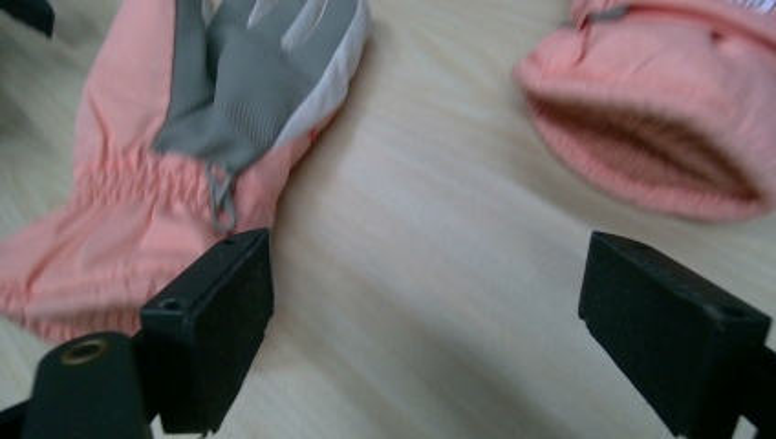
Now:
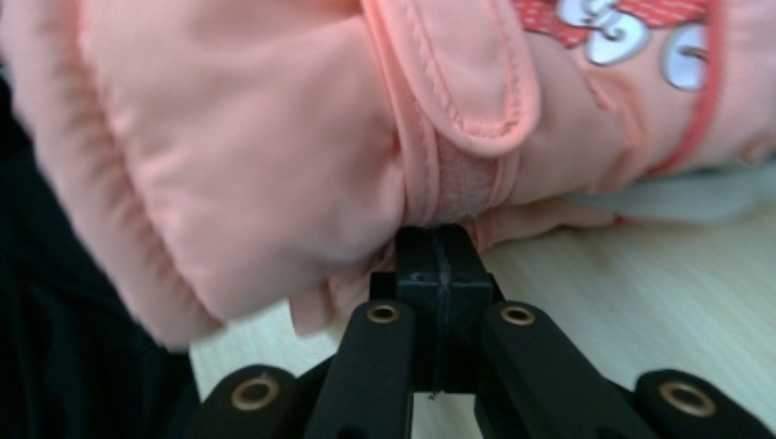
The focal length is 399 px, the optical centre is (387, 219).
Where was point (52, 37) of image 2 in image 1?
out of view
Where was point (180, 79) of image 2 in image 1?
out of view
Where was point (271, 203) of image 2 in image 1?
out of view
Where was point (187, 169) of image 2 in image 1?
out of view
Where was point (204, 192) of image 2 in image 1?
out of view
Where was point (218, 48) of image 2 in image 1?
out of view
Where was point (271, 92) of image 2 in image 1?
out of view
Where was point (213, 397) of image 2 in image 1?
on the gripper
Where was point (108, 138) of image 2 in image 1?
out of view
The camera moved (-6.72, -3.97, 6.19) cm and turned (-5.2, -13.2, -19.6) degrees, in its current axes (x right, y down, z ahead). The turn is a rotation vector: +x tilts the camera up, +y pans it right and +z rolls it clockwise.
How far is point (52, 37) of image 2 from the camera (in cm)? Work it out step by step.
Same point in image 1: out of view, so can't triangulate
Depth by eye ≈ 6.8 cm
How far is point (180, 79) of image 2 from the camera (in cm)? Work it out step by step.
Same point in image 1: out of view, so can't triangulate
Depth by eye ≈ 6.8 cm
